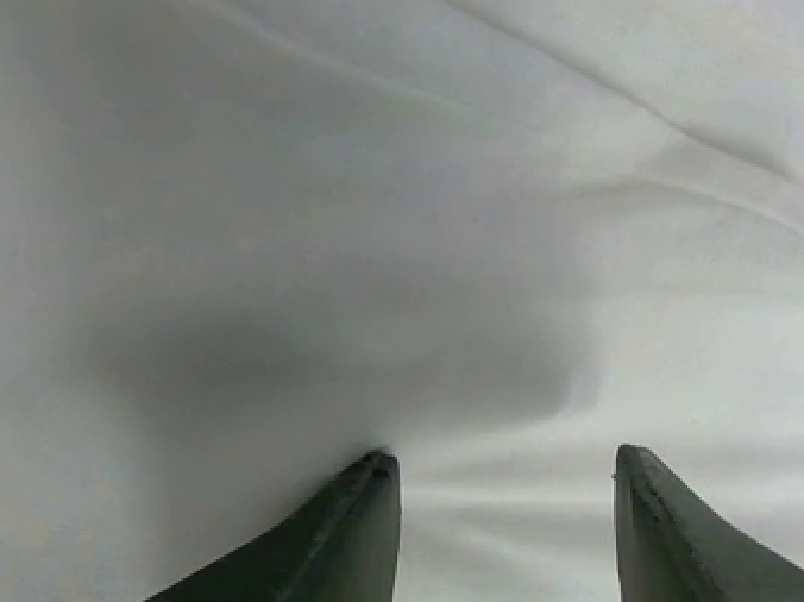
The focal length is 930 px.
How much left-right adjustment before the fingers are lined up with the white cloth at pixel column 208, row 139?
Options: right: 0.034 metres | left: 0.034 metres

left: 0.034 metres

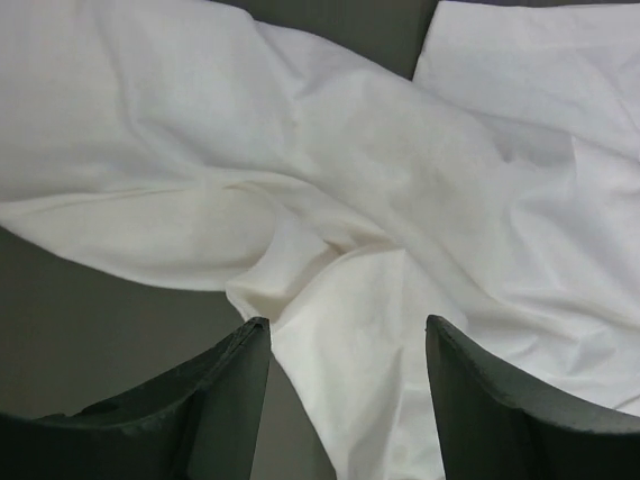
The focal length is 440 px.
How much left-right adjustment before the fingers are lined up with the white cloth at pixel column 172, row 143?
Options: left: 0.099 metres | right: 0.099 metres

left: 0.099 metres

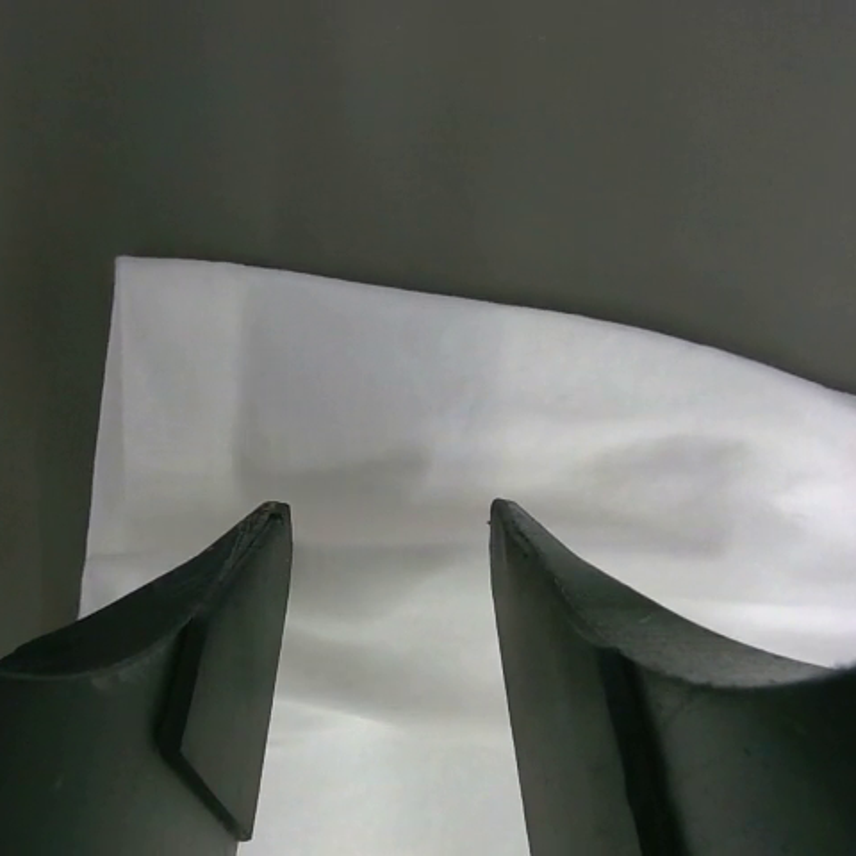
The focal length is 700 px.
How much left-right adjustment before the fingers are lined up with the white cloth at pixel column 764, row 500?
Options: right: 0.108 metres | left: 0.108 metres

right: 0.108 metres

